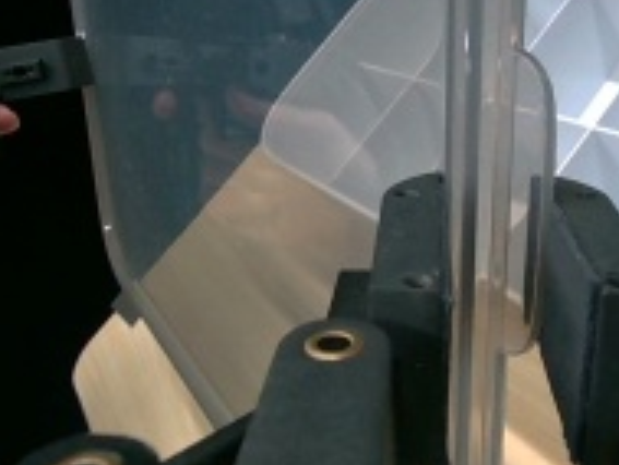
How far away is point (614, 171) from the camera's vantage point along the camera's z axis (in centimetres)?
27.8

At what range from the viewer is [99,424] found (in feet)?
1.63

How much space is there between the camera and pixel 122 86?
329 millimetres

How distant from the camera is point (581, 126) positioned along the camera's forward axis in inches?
10.68

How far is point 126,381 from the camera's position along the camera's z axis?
0.50 m

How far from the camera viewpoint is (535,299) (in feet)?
0.30

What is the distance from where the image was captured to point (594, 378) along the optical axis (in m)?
0.07

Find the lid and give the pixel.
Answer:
[276,47]

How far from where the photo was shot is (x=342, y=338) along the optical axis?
0.244 ft
